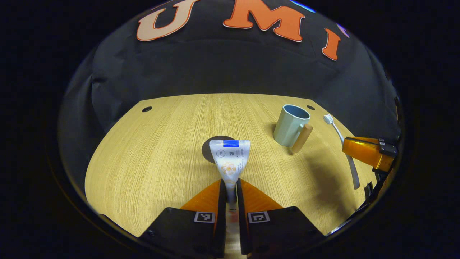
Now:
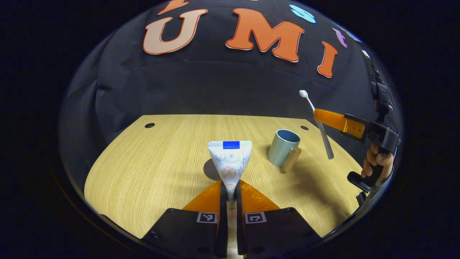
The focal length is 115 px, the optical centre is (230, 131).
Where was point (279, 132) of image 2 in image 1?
[286, 107]
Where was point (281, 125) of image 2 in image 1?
[287, 103]
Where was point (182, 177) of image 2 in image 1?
[178, 161]
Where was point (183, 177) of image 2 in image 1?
[179, 161]
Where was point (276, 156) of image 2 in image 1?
[284, 135]
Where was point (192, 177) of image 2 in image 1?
[189, 160]
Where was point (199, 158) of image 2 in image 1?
[197, 138]
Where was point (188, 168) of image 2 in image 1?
[185, 150]
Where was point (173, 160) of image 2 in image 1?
[169, 142]
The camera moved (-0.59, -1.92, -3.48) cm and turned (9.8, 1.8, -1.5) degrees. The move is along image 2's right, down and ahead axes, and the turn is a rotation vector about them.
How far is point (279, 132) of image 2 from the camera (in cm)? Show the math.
In image 1: (286, 107)
Lens distortion: too large to triangulate
Depth ≈ 31.6 cm
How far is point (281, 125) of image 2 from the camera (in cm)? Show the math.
In image 1: (287, 103)
Lens distortion: too large to triangulate
Depth ≈ 55.1 cm
